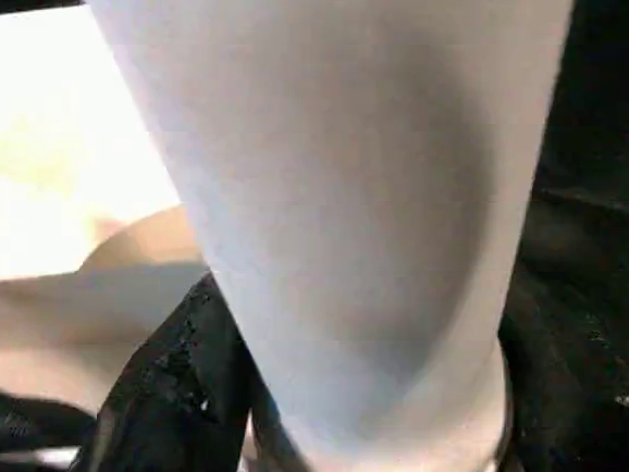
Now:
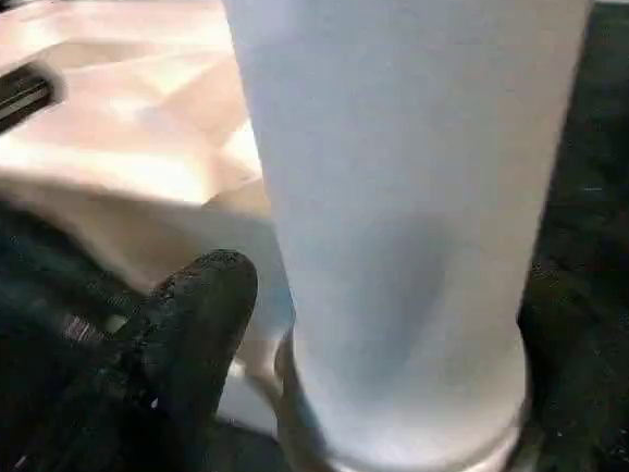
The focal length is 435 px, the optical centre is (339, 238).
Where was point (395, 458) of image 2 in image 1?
out of view
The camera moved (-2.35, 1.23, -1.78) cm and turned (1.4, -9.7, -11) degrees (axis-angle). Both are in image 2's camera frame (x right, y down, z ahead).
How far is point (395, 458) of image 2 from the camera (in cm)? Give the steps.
Same point in image 1: out of view, so can't triangulate
Depth ≈ 8.2 cm
